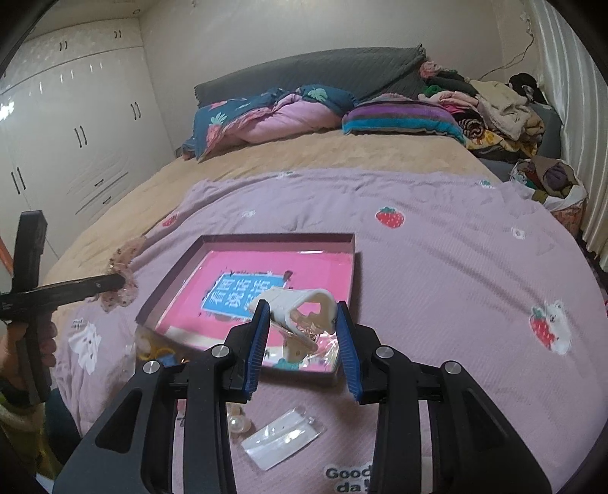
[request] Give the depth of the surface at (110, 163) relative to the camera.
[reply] 167.1 centimetres.
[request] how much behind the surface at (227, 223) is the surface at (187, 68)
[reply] 125.2 centimetres.
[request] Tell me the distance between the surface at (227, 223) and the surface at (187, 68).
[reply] 256.5 centimetres.
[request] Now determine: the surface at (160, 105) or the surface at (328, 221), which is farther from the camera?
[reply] The surface at (160, 105).
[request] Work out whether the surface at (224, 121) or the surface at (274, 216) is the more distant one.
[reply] The surface at (224, 121).
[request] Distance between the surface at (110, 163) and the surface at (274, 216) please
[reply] 237.5 centimetres.
